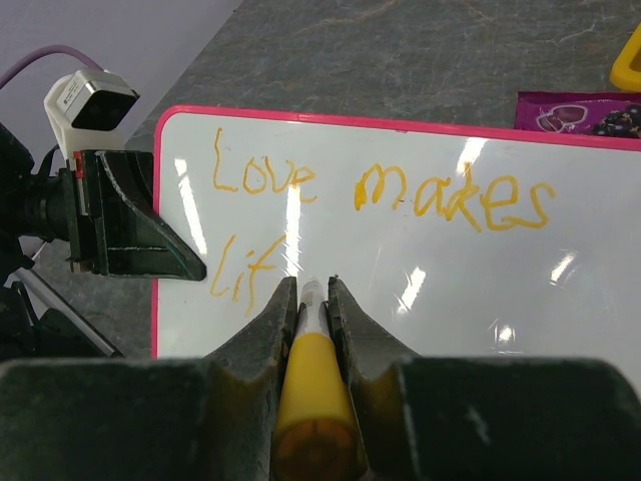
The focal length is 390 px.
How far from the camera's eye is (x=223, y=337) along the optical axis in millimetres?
308

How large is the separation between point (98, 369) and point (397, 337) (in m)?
0.236

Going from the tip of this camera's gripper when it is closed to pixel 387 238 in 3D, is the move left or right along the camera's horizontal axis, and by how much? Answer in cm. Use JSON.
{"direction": "right", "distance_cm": 4.5}

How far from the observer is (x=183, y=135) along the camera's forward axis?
0.296 meters

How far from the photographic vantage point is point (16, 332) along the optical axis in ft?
1.259

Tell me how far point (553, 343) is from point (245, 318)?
0.669ft

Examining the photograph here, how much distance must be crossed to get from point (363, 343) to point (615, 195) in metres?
0.186

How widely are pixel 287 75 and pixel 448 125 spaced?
0.446 m

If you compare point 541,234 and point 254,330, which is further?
point 541,234

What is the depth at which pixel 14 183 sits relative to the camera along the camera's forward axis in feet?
1.035

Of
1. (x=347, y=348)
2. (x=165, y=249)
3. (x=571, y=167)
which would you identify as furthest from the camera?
(x=165, y=249)

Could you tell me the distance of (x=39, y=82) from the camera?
616 millimetres

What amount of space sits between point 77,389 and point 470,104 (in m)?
0.502

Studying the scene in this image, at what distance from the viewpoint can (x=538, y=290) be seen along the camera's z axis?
0.218m

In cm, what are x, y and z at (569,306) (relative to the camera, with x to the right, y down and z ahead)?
(13.7, 3.6, 21.3)

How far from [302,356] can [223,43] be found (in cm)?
76.8

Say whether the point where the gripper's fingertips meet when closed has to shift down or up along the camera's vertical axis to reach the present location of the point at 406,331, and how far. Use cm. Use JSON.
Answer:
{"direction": "down", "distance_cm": 3.9}

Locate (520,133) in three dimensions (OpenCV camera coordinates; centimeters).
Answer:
(11.0, -5.8, 21.2)

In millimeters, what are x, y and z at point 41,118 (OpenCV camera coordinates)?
(-453, -200, 632)

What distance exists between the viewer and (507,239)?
0.221 meters

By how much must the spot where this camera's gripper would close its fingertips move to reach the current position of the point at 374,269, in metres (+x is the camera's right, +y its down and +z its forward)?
(0.038, 0.000, 0.104)

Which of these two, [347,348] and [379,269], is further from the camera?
[379,269]

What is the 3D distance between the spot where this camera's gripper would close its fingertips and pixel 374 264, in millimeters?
111

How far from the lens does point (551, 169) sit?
20.8cm

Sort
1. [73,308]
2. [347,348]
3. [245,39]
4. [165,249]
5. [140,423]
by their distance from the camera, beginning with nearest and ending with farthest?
[140,423]
[347,348]
[165,249]
[73,308]
[245,39]

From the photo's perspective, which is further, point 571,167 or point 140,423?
point 571,167

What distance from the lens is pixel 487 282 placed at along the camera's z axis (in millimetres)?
228
